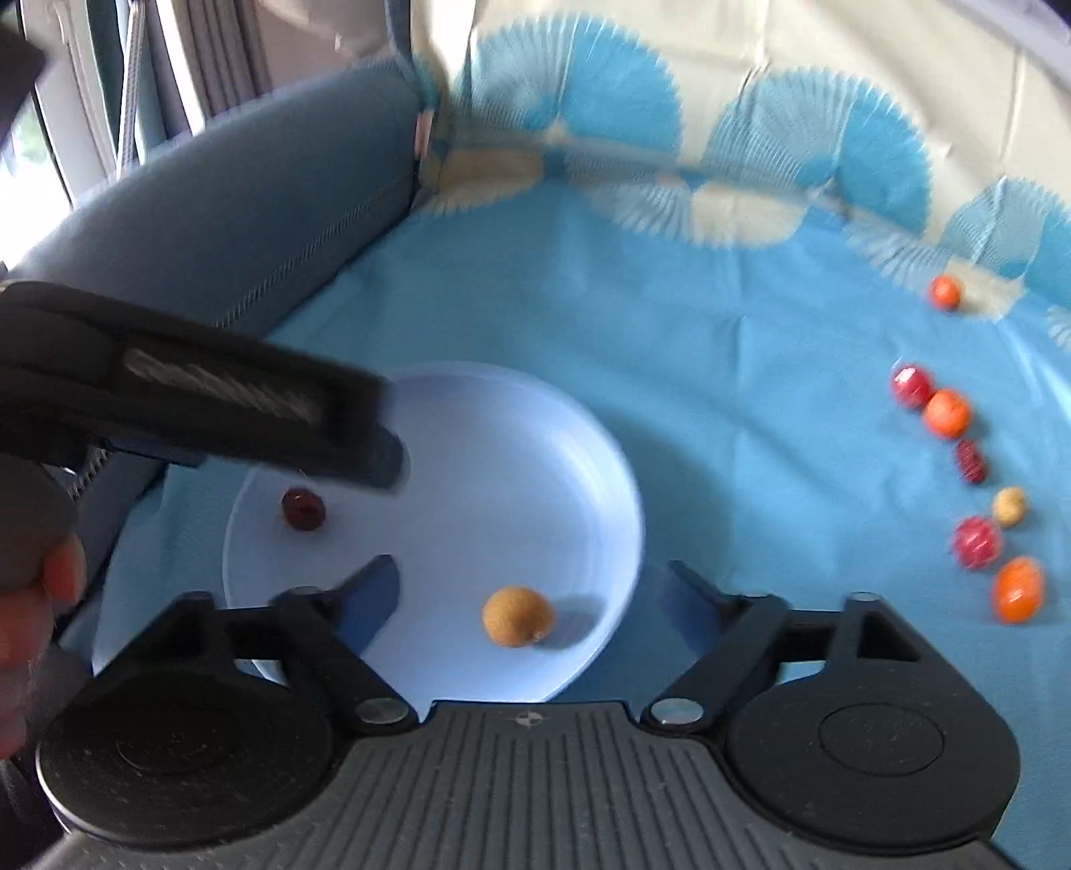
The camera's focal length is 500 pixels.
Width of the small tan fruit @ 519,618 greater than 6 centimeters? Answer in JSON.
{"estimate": false}
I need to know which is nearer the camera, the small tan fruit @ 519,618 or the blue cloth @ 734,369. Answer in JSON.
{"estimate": "small tan fruit"}
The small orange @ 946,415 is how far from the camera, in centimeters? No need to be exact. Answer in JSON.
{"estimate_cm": 25}
